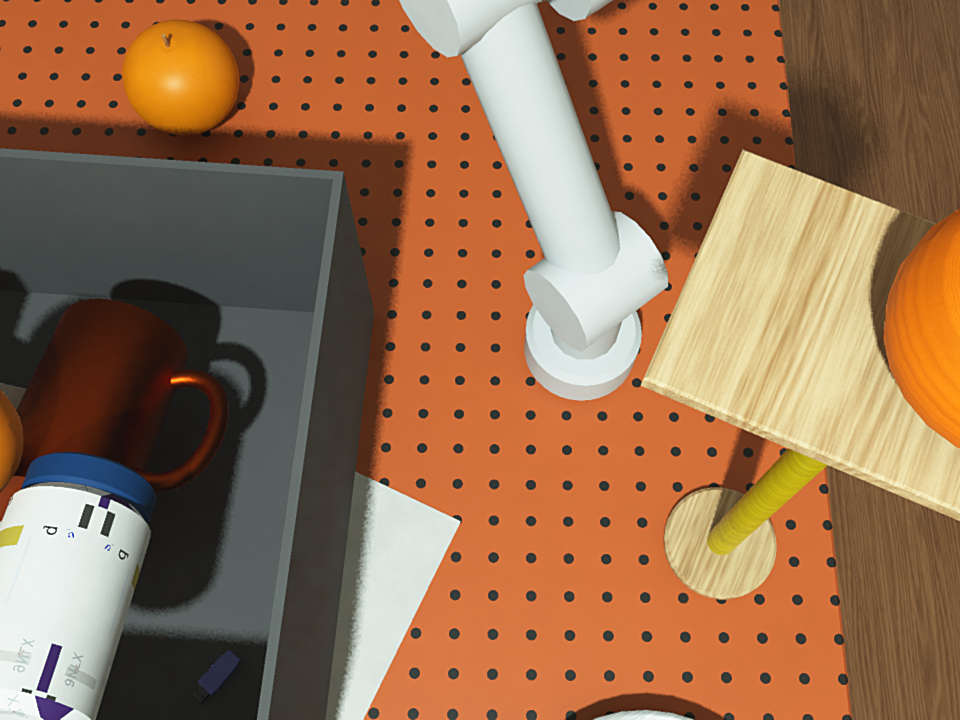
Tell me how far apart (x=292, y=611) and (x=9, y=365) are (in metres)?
0.303

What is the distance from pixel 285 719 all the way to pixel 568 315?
0.238 metres

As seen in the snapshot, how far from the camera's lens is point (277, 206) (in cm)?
55.8

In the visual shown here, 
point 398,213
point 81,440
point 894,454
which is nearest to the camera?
point 894,454

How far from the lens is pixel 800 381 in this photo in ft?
1.129

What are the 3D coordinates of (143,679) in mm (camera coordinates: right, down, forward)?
(-185, 176, 606)

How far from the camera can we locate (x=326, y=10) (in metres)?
0.771

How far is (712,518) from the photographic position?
63.4 centimetres

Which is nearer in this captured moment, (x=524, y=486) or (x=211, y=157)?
(x=524, y=486)

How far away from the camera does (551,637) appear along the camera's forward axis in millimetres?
618

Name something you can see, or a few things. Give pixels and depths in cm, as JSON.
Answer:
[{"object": "mug", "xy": [113, 393], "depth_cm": 55.9}, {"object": "jar", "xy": [68, 582], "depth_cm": 45.5}]

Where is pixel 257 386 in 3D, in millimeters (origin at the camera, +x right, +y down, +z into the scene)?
(-135, 16, 667)

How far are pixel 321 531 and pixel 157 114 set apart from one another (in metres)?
0.307

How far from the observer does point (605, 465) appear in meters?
0.654

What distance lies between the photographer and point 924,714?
1268mm

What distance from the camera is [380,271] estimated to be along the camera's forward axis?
0.699 meters

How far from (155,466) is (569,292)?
0.273 meters

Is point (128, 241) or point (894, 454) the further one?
point (128, 241)
